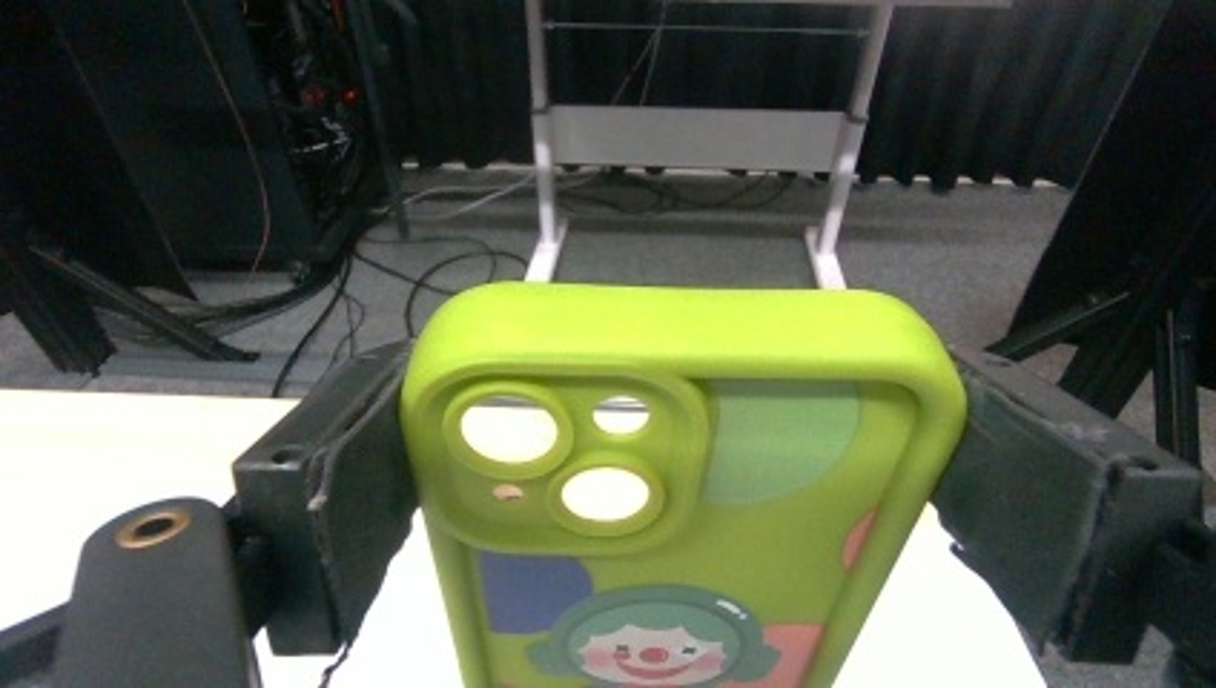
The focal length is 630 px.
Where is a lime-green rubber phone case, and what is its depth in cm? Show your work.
Position in the image: (681, 442)
Opposite edges: (420, 485), (930, 485)
Size in pixels = 930 - 420 = 510 px
Real size ≈ 6.9 cm
Distance = focal length * real size / size in pixels = 630 * 6.9 / 510 = 8.5 cm
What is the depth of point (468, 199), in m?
2.02
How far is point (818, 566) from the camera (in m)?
0.09
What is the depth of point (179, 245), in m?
1.33
